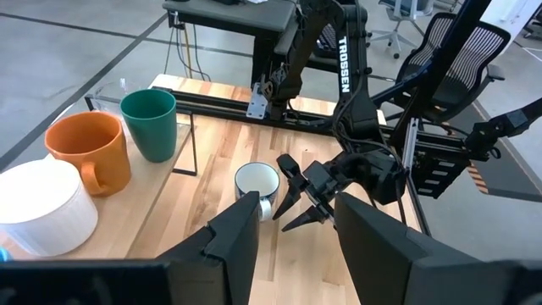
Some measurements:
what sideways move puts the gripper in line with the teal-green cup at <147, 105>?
left by 21.7 cm

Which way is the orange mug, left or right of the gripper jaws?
left

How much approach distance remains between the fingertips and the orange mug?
27.9 cm

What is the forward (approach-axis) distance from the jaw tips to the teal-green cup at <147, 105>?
35.1 cm

